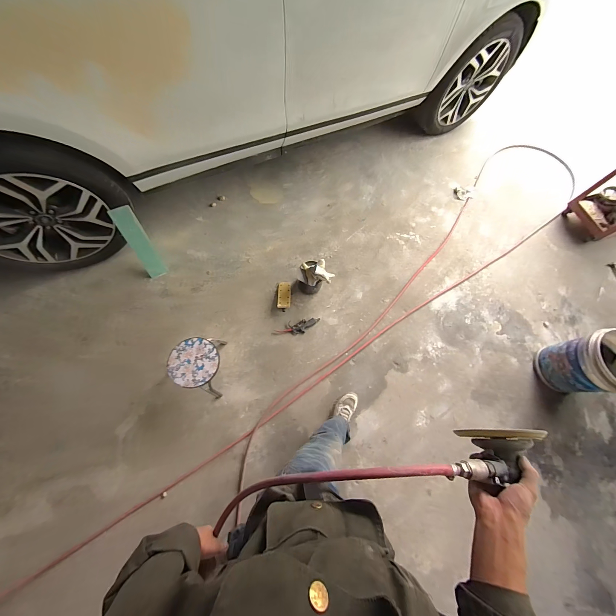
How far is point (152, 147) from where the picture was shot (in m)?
1.234

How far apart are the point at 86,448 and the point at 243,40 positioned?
77.00 inches

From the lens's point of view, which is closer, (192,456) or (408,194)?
(192,456)

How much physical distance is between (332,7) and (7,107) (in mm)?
1451

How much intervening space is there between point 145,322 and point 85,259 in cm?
52.9

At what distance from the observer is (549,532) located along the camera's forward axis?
3.982 feet

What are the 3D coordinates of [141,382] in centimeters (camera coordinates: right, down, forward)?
(-89.6, 40.4, 141.2)

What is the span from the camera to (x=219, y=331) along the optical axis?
1.488m

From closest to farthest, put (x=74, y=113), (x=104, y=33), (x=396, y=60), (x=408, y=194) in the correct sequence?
(x=104, y=33)
(x=74, y=113)
(x=396, y=60)
(x=408, y=194)

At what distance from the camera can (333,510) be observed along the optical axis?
1.281 feet

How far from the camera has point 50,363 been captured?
1388 mm

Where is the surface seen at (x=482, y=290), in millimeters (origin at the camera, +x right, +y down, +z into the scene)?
(1098, -111, 1645)

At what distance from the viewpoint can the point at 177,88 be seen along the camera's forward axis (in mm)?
1121

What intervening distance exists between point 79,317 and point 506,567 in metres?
1.973

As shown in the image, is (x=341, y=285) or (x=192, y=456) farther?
(x=341, y=285)

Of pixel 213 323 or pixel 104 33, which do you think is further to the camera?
pixel 213 323

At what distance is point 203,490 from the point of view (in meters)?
1.194

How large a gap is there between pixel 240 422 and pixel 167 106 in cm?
149.2

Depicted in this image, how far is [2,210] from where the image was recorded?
114.7cm

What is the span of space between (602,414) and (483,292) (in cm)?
87.3

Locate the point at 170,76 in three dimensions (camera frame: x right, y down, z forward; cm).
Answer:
(-56.6, -95.5, 108.0)

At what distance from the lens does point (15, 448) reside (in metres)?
1.241

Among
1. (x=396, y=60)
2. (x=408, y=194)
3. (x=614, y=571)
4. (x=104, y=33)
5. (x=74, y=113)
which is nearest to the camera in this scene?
(x=104, y=33)
